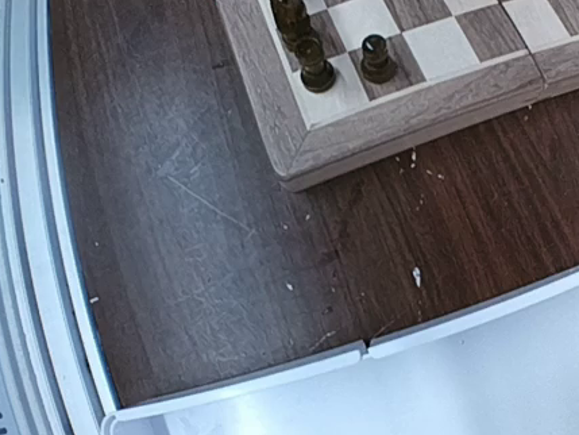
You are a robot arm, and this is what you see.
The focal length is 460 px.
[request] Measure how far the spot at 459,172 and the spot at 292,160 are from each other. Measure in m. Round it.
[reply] 0.09 metres.
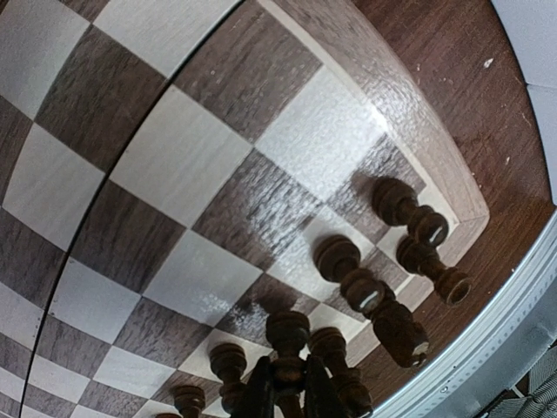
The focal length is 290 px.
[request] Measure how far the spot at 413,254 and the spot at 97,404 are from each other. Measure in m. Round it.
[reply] 0.17 metres.
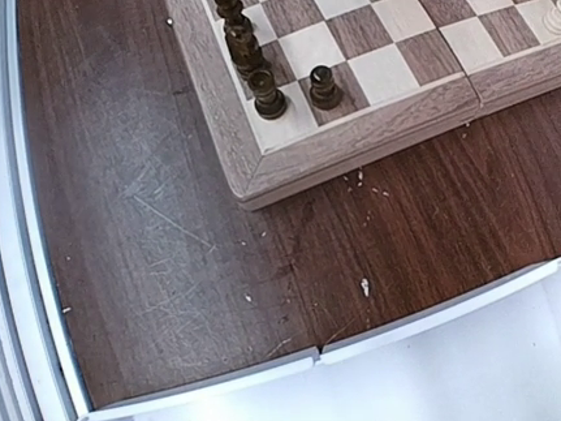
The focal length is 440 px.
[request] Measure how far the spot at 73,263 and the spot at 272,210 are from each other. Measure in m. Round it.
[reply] 0.13 metres.
